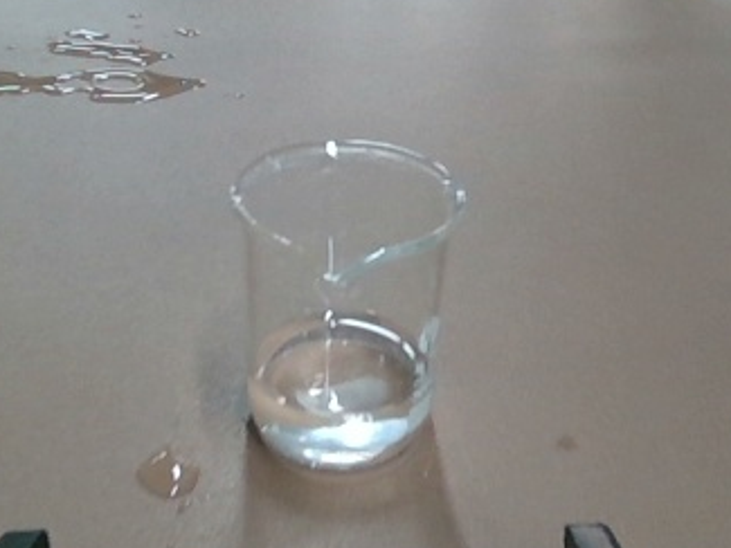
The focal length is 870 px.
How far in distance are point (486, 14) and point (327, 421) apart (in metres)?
0.409

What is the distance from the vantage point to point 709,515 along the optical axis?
0.638 feet

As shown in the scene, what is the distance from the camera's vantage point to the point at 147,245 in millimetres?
286

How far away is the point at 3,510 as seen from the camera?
189 millimetres

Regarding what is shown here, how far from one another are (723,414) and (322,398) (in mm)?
102

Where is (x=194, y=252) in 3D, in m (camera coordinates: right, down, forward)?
(-0.056, -0.007, 0.284)

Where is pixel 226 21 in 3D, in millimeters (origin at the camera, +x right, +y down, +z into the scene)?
(-84, -152, 516)

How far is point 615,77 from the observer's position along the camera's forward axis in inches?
17.74

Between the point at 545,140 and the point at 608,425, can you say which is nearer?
the point at 608,425

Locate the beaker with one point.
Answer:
(340, 333)

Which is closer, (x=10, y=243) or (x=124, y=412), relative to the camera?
(x=124, y=412)

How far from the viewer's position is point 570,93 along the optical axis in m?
0.427

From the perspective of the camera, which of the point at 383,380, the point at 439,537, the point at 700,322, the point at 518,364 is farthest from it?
the point at 700,322

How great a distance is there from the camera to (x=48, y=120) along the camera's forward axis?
1.227 feet

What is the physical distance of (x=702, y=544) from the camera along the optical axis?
0.188m

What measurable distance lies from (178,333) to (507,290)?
0.328 feet

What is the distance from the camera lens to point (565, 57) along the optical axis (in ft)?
1.558

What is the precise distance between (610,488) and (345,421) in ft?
0.205
